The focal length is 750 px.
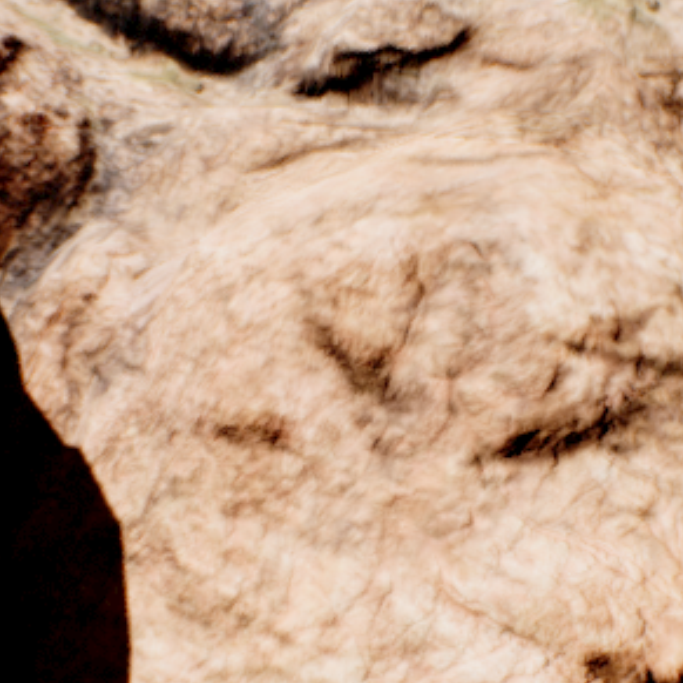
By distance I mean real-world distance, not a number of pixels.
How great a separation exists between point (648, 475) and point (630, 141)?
6.11 ft

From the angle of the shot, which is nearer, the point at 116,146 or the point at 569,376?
the point at 569,376

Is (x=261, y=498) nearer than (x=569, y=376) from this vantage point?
No

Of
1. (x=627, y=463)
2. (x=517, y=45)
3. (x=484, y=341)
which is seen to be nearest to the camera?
(x=627, y=463)

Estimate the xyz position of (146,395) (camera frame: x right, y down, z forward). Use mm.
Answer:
(-852, 259, 3349)

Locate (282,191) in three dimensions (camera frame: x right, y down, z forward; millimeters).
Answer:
(-265, -662, 3682)

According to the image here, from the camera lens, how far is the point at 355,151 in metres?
4.15

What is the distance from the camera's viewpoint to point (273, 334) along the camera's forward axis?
2.83 meters

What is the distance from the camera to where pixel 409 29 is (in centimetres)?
469

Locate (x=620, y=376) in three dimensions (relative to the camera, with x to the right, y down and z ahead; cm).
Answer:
(86, 12, 229)

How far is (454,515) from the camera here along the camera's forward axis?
2214 millimetres

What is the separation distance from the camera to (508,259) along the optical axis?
246cm

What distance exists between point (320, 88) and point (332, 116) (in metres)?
0.32

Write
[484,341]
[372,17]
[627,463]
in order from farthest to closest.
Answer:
[372,17]
[484,341]
[627,463]

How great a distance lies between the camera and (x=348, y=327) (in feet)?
8.81

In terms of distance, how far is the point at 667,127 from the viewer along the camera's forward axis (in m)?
3.68

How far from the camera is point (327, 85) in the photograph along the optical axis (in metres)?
4.77

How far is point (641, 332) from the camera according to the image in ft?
7.70

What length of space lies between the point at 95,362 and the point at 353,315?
1.69m

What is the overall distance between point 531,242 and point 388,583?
1169 mm

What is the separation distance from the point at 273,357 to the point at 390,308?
0.49 m

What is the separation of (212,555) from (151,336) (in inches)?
46.9

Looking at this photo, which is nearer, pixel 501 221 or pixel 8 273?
pixel 501 221
